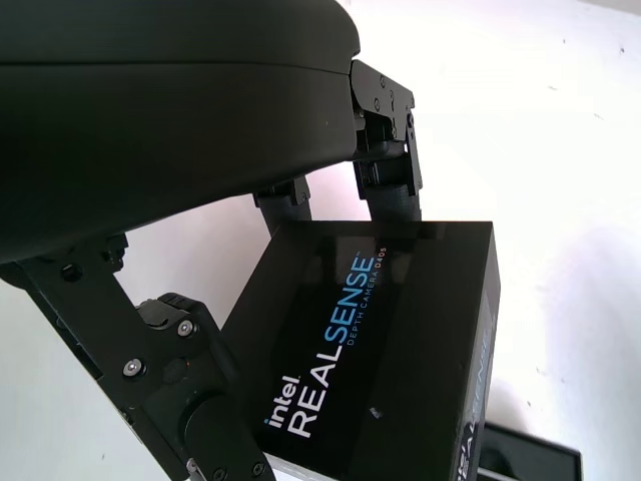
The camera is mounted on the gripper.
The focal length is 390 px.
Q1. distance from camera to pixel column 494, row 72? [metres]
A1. 0.327

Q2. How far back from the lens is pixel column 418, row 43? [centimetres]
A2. 34.7

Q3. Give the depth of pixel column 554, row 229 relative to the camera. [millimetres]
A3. 262

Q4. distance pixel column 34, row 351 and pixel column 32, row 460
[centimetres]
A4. 5.9

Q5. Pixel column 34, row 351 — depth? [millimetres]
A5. 232

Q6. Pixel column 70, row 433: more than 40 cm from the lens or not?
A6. no

